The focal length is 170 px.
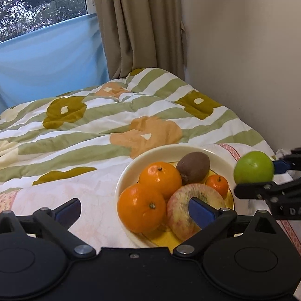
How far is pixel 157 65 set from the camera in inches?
48.98

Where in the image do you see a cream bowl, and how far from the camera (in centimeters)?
(161, 152), 29.8 centimeters

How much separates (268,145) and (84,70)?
1331 mm

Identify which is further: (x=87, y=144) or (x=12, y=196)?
(x=87, y=144)

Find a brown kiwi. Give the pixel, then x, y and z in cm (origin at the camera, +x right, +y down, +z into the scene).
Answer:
[193, 168], at (6.5, 2.6, 25.7)

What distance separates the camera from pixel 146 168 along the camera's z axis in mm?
244

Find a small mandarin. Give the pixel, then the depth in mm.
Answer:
(218, 184), 236 mm

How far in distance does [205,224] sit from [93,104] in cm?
78.2

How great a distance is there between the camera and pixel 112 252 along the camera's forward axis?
58 mm

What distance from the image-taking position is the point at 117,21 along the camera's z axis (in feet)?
2.81

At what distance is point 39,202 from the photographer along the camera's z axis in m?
0.25

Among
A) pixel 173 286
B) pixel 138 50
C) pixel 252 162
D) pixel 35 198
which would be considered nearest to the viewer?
pixel 173 286

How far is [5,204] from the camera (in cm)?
23.9

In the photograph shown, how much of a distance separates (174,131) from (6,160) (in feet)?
2.45

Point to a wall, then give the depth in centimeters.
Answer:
(265, 69), 66.1 centimeters

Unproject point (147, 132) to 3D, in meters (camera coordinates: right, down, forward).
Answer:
(-0.011, -0.072, 0.688)

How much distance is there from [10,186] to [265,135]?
4.068ft

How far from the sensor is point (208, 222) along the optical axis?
0.10m

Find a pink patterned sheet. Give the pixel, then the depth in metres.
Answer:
(91, 197), 0.263 metres

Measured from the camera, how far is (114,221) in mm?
230

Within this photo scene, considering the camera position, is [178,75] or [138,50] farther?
[178,75]

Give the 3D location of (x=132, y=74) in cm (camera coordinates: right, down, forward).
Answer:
(-11.1, -51.3, 109.1)

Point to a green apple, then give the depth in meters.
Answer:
(254, 167), 0.168 meters
